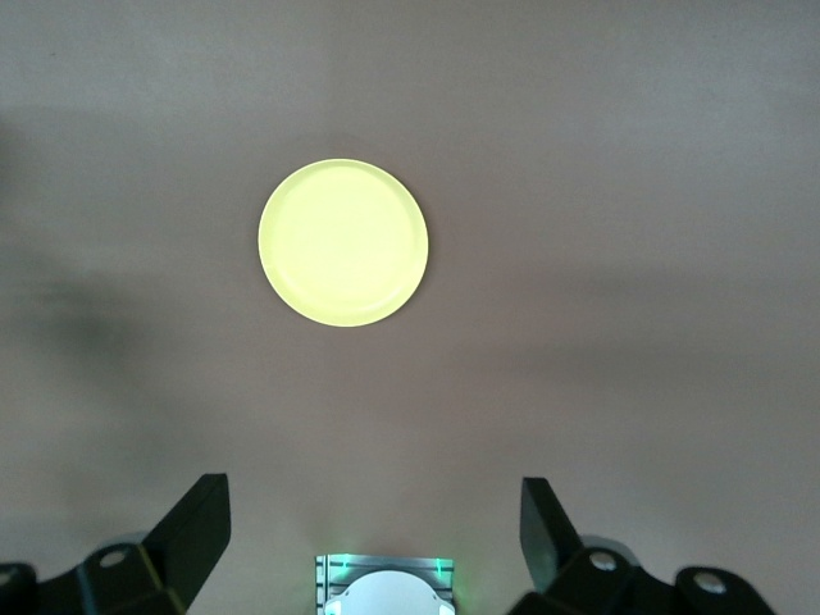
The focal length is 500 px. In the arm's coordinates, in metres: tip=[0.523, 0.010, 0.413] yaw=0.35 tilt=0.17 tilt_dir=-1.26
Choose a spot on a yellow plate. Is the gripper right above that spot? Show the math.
Yellow plate: pixel (342, 231)
Spot straight below the gripper: (402, 260)
Gap right in the picture ~ -0.065 m
Gap up in the picture ~ 0.033 m
Picture right, in the arm's axes = (cos(yaw), sin(yaw)) = (cos(0.35), sin(0.35)) = (0.939, 0.343)
Picture up, in the arm's axes = (-sin(yaw), cos(yaw)) = (-0.343, 0.939)
Move = gap right * picture right + gap up * picture up = -0.065 * (0.939, 0.343) + 0.033 * (-0.343, 0.939) = (-0.072, 0.009) m
Target = tip + move = (0.523, 0.010) + (-0.072, 0.009) = (0.451, 0.019) m
Distance to move = sqrt((-0.072)**2 + 0.009**2) = 0.073 m
Lined up (within 0.02 m)? 0.073 >= 0.02, so no
